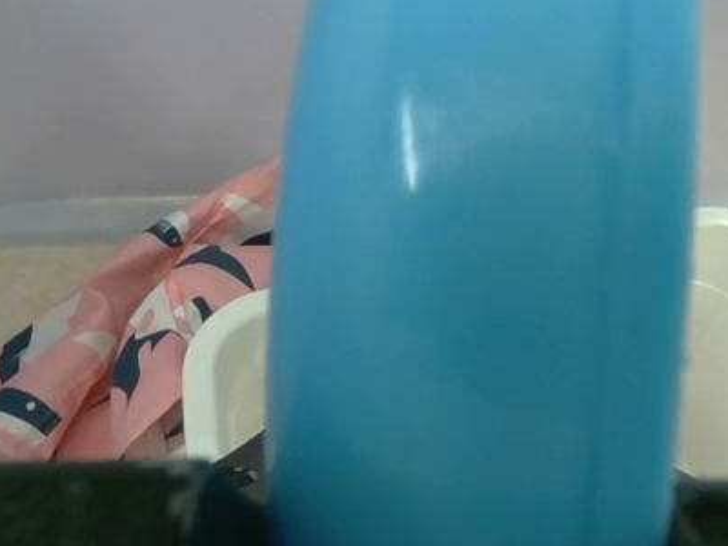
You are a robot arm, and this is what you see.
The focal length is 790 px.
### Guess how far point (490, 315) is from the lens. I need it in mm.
approx. 63 mm

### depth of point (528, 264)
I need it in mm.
approx. 63 mm

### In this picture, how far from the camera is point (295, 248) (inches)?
approx. 2.9 in

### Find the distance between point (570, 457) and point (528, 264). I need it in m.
approx. 0.016 m

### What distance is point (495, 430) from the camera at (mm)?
approx. 64 mm

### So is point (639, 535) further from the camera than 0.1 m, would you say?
no

